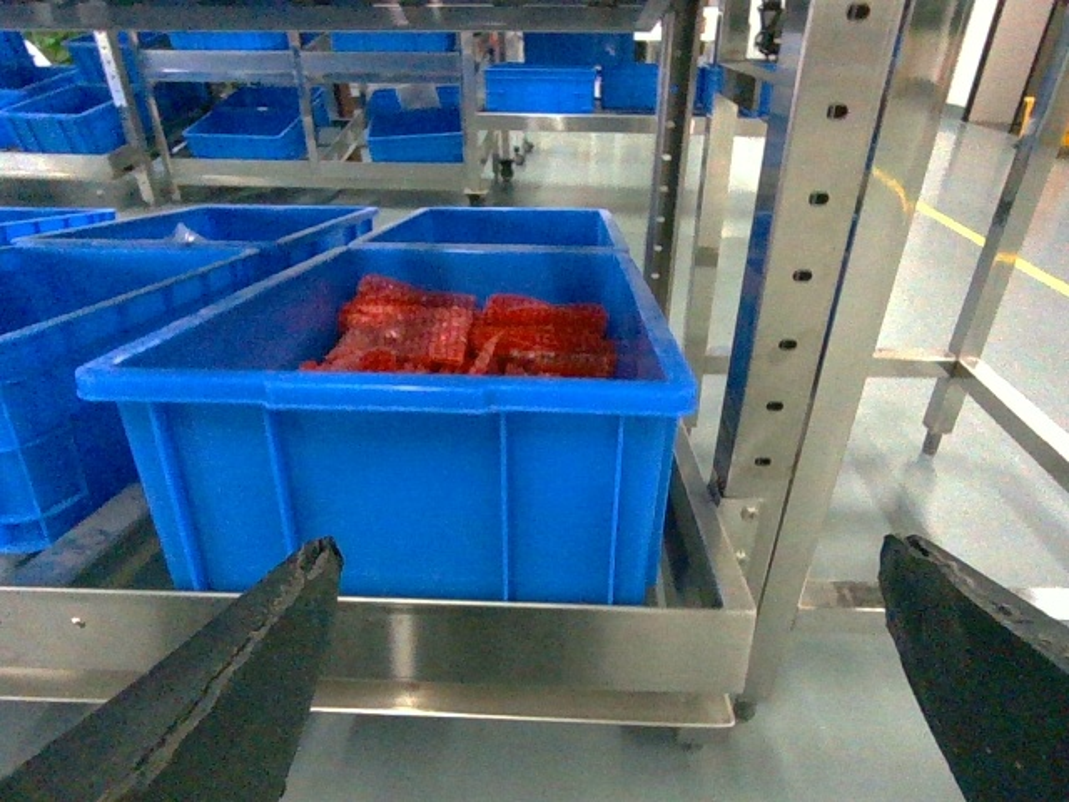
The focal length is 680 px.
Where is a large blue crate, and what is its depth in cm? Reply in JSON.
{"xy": [443, 224], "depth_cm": 126.3}
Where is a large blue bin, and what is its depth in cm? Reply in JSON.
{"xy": [336, 229], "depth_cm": 103.7}
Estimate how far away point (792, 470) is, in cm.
52.8
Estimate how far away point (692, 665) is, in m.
0.426
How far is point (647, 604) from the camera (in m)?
0.450
